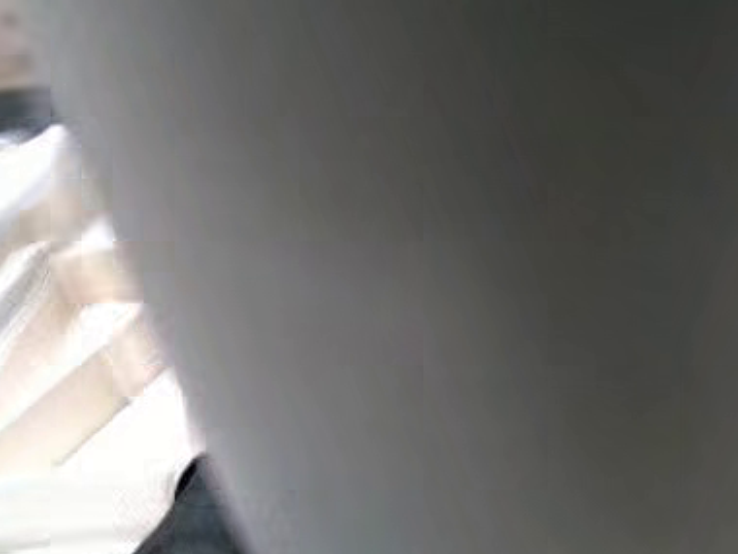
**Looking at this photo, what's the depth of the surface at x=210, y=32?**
Around 5.1 cm.

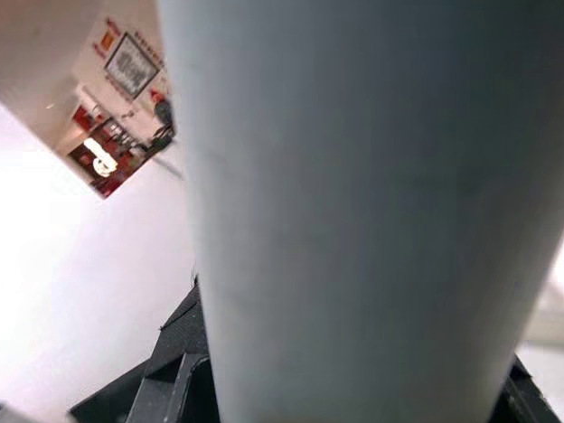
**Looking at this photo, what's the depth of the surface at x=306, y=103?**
Around 4.6 cm.

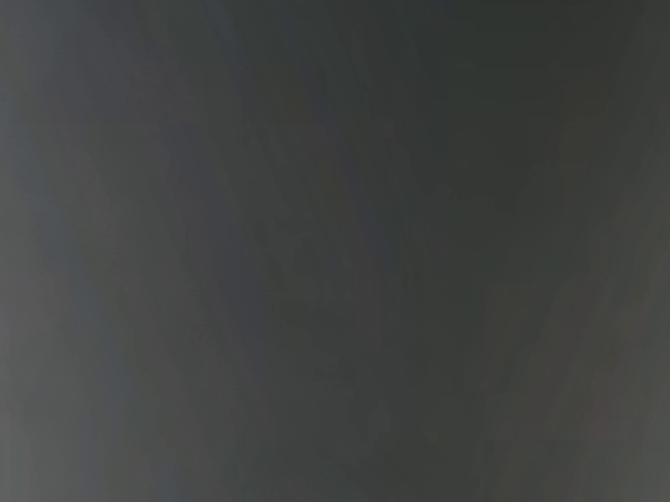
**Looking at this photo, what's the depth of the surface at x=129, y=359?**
Around 5.3 cm.

